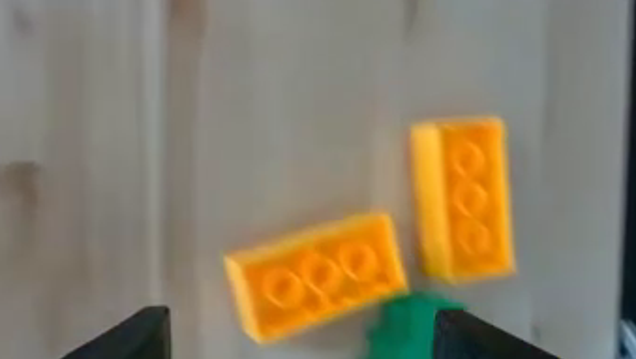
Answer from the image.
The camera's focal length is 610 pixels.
Please compare the spot at pixel <454, 68> and the spot at pixel <79, 44> and say which is nearer to the camera.
The spot at pixel <79, 44> is nearer the lens.
What depth does the camera see the spot at pixel <306, 335> at? No need to be exact.
Close to 25cm.
please estimate depth for the spot at pixel <387, 213>
No need to be exact.
I'd estimate 27cm.
Guess how far the spot at pixel <563, 312> is from the lens. No need to be exact.
Around 30cm.
Give me the depth of the spot at pixel <284, 322>. No need to be exact.
The depth is 22cm.
